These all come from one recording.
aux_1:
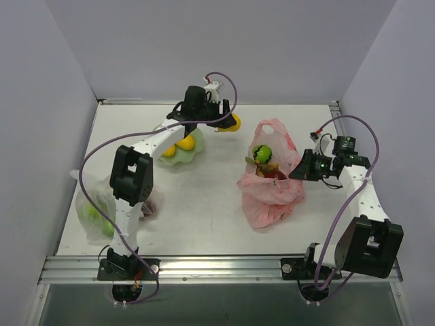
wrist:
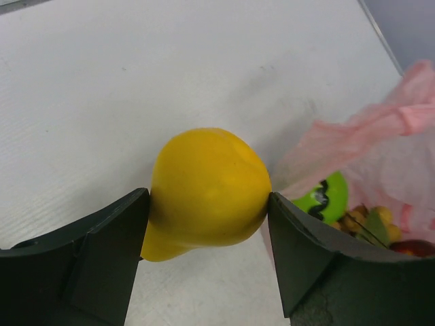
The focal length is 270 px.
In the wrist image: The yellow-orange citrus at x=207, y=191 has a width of 0.06 metres.
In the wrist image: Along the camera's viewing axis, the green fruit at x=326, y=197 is 0.27 metres out.
